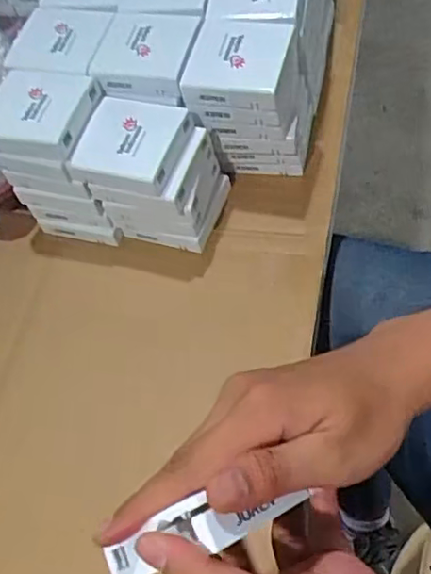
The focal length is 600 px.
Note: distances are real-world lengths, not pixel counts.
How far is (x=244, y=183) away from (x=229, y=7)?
0.161 metres

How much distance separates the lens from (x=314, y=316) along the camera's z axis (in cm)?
56.9

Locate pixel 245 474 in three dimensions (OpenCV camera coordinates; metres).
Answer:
(0.012, 0.078, 0.243)

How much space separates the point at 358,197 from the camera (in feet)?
4.879

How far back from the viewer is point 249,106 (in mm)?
522

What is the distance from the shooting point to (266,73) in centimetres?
50.6

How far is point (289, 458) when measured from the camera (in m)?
0.256

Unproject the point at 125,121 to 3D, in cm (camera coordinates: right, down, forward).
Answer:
(-7.7, -14.3, 52.8)

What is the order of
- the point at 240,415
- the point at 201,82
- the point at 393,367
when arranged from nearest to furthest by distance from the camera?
1. the point at 240,415
2. the point at 393,367
3. the point at 201,82

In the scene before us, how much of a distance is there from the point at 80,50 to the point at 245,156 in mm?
177

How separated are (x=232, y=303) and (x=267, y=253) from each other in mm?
58

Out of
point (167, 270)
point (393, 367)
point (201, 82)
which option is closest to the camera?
point (393, 367)

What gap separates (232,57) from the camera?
51.9 cm

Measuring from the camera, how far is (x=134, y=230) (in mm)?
579

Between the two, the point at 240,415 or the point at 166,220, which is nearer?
the point at 240,415

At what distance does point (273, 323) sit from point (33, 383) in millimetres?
233

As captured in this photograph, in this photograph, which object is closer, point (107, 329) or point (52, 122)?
point (52, 122)

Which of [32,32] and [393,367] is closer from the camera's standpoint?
[393,367]

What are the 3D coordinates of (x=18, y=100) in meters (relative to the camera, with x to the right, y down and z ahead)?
(-0.170, -0.161, 0.534)

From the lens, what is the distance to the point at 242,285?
1.849ft

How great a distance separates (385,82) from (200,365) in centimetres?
131.1

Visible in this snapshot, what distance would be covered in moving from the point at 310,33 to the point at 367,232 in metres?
0.853

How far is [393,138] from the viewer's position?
1601mm
